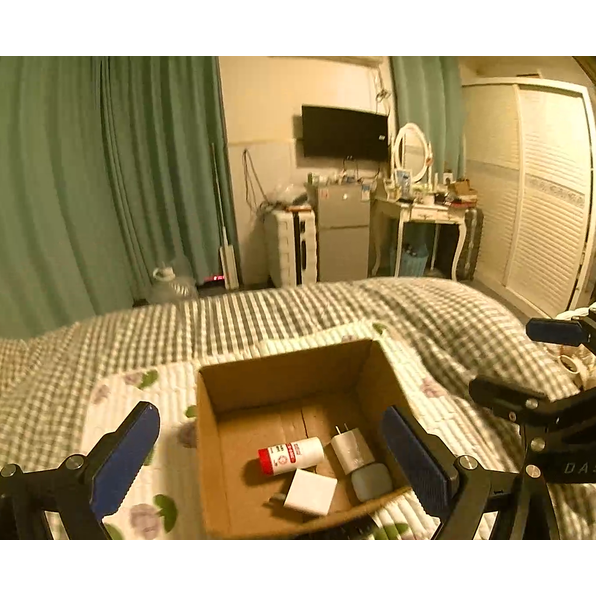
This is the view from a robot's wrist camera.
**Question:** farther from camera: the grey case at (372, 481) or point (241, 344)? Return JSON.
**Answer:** {"result": "point (241, 344)"}

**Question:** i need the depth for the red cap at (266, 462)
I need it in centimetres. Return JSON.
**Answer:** {"result_cm": 26}

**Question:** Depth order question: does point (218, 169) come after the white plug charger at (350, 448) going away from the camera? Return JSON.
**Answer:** {"result": true}

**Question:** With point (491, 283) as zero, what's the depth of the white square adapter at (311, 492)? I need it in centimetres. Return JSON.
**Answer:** {"result_cm": -182}

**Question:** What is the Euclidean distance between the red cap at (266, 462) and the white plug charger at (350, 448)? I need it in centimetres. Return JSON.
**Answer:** {"result_cm": 11}

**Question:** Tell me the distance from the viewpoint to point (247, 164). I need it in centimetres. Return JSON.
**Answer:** {"result_cm": 185}

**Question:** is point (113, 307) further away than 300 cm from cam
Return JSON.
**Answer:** {"result": false}

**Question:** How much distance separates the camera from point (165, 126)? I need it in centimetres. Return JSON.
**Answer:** {"result_cm": 159}

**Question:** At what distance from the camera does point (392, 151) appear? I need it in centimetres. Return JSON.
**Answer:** {"result_cm": 192}

